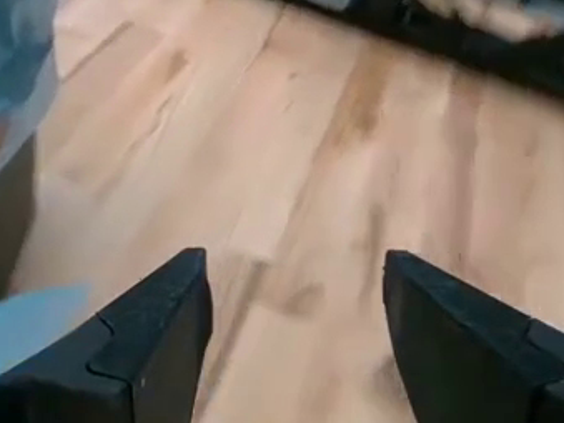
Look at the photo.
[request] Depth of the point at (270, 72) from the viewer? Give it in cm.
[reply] approx. 50.1 cm
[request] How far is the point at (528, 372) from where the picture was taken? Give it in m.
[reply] approx. 0.064 m
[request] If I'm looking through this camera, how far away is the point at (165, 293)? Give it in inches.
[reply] approx. 3.3 in
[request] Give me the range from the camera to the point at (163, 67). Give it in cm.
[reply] approx. 47.4 cm
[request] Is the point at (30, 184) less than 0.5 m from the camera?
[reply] yes
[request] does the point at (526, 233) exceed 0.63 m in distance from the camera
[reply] no
